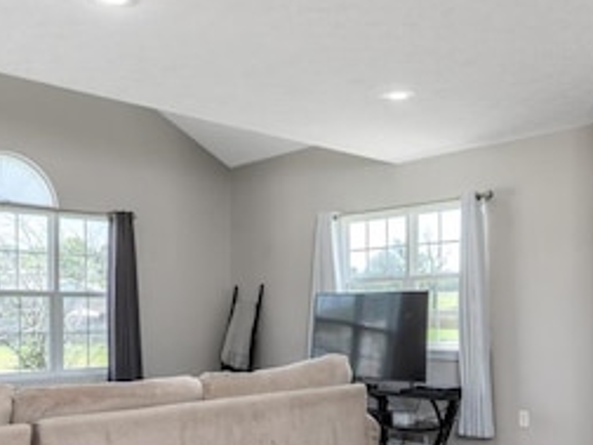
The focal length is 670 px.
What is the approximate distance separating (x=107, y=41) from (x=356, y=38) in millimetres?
1115

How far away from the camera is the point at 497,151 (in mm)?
4906

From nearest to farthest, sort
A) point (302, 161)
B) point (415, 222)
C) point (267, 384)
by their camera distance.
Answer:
point (267, 384) → point (415, 222) → point (302, 161)

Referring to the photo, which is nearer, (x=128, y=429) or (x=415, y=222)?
(x=128, y=429)

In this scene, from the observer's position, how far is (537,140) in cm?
467

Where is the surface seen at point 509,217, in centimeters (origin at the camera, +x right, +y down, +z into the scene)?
(154, -2, 478)

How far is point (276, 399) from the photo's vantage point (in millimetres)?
2650

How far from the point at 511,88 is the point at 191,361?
4270mm

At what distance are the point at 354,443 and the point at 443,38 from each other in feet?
6.08

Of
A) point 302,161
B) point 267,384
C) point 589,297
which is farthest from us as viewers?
point 302,161

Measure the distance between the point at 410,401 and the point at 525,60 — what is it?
298 cm

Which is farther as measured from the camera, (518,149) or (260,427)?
(518,149)

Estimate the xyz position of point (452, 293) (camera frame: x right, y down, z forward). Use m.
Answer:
(1.23, 0.57, 5.13)

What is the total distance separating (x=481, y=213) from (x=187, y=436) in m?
3.18

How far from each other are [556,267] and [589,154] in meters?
0.77

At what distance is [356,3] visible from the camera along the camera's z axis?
9.06 feet

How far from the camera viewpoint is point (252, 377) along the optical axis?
8.84 ft

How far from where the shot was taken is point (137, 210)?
648 centimetres

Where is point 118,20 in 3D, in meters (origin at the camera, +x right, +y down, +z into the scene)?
(-0.73, -0.82, 2.95)

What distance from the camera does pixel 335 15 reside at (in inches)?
113

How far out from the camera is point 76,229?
20.3 feet

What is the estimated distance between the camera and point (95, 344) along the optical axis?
619cm

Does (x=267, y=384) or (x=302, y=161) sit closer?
(x=267, y=384)
